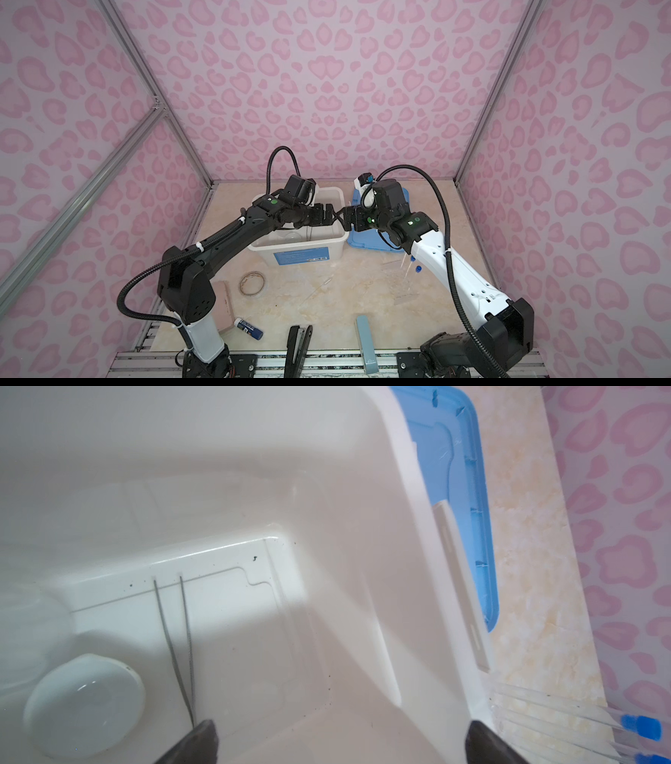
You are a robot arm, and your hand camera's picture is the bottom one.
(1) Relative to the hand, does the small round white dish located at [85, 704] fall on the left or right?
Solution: left
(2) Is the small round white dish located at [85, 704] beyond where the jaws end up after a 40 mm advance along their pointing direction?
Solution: yes
